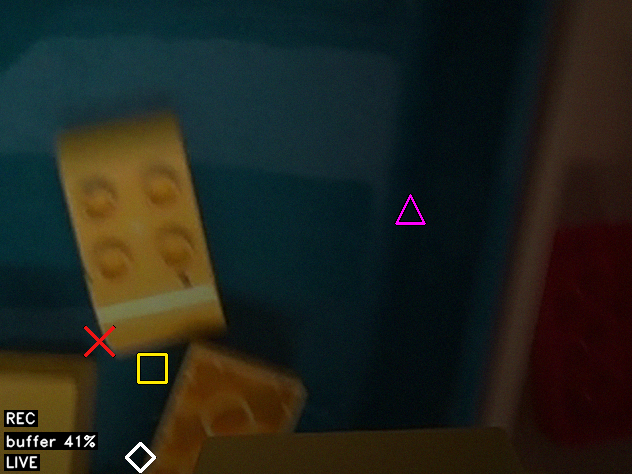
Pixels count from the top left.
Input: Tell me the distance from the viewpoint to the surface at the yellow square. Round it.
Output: 0.23 meters
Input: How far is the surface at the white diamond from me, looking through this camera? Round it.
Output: 0.23 meters
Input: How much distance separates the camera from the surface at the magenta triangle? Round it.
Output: 0.22 meters
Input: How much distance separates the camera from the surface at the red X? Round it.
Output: 0.22 meters
